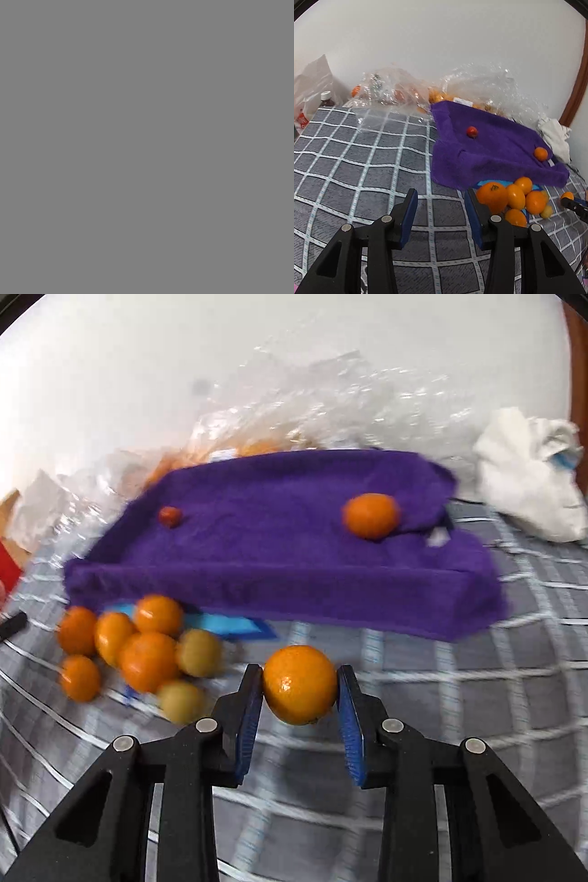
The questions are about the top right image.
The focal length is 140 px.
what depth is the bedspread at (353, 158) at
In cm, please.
16.3
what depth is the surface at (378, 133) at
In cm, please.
21.8
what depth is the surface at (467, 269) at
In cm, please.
9.2
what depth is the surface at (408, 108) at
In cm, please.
28.6
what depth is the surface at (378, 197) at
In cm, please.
13.2
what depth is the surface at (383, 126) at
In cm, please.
23.4
